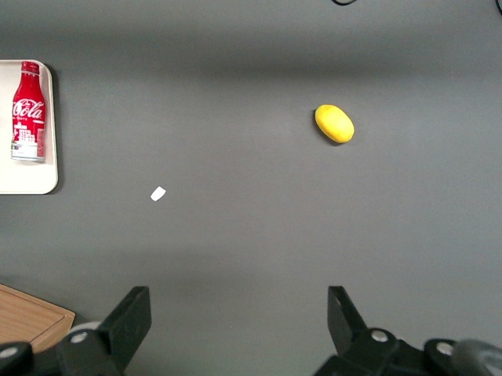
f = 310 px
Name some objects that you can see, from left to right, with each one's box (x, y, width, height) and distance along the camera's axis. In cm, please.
small white eraser: [151, 186, 15, 15], 58.5 cm
yellow lemon: [315, 104, 40, 39], 53.5 cm

